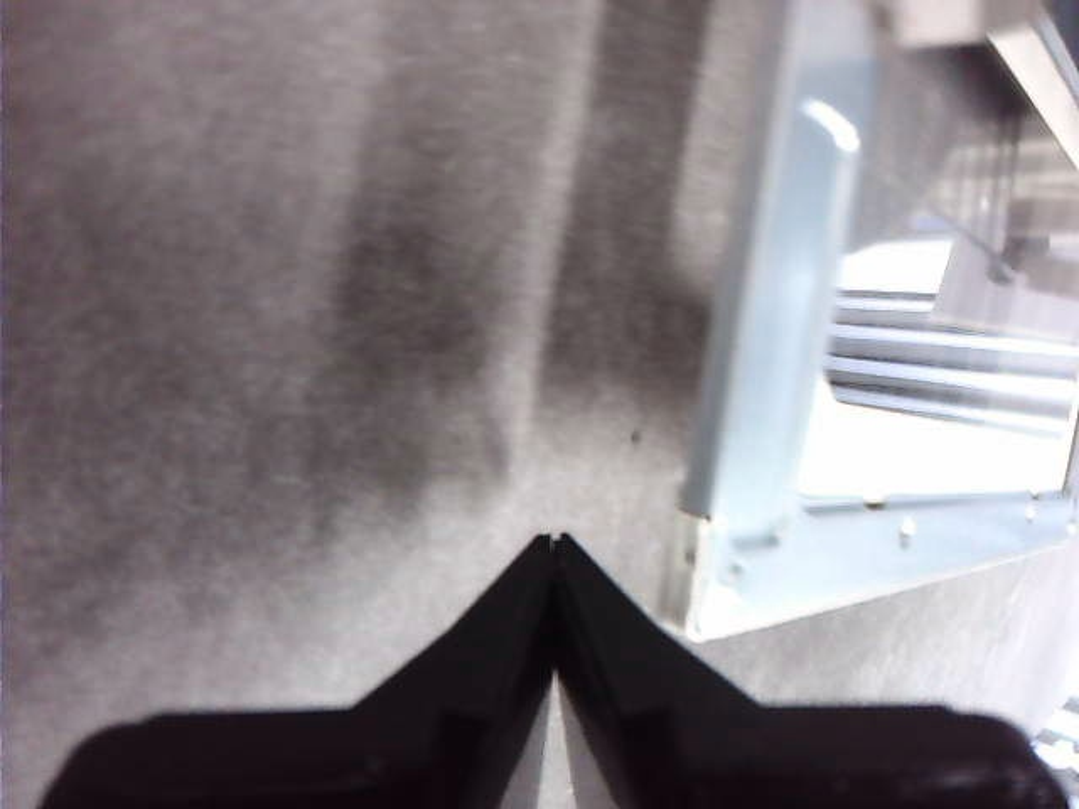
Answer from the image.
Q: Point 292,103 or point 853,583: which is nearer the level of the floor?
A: point 292,103
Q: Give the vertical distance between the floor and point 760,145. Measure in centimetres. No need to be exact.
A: ~4 centimetres
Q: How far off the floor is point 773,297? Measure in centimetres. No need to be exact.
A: ~5 centimetres
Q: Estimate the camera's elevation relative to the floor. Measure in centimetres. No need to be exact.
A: ~11 centimetres
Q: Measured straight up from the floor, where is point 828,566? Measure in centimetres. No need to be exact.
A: ~5 centimetres
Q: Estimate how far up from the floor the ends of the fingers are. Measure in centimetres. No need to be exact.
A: ~3 centimetres
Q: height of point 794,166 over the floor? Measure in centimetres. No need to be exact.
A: ~5 centimetres
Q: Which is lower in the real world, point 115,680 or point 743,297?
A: point 115,680
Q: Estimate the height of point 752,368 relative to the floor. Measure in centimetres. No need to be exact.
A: ~5 centimetres
